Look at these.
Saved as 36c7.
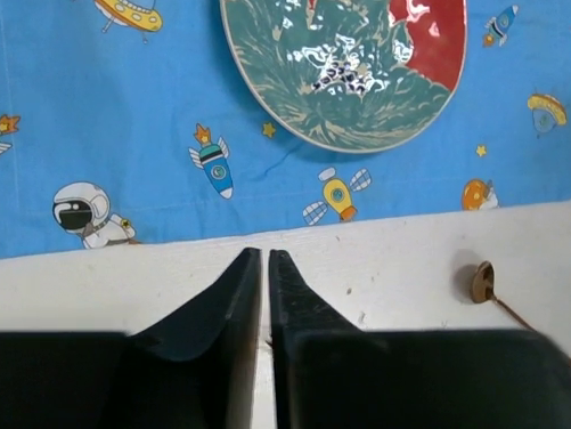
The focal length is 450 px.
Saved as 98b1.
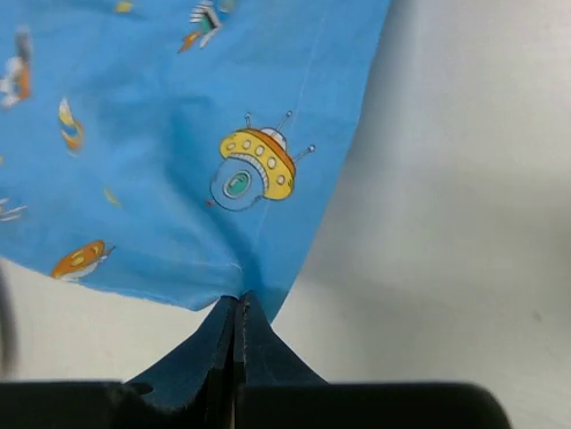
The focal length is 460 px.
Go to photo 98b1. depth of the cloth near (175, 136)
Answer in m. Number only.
0.218
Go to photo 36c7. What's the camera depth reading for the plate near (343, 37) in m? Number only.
0.355
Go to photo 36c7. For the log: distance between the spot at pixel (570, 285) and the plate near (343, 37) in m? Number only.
0.362
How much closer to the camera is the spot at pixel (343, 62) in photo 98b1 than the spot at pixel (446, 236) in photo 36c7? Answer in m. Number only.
0.231
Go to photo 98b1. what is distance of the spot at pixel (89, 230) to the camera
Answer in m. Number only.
0.242
